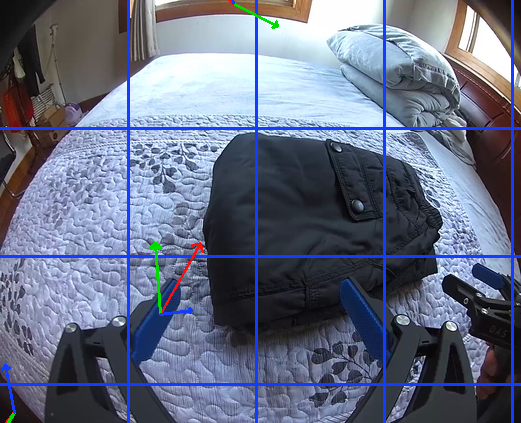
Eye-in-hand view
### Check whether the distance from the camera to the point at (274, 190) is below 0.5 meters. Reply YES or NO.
YES

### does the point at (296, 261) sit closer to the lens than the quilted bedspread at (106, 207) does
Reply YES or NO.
YES

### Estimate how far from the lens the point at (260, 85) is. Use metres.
0.661

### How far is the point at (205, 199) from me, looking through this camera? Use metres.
0.297

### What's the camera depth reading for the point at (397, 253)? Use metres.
0.198

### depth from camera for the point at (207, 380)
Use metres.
0.159

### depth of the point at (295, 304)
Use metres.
0.159

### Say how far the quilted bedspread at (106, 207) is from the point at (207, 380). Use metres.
0.290

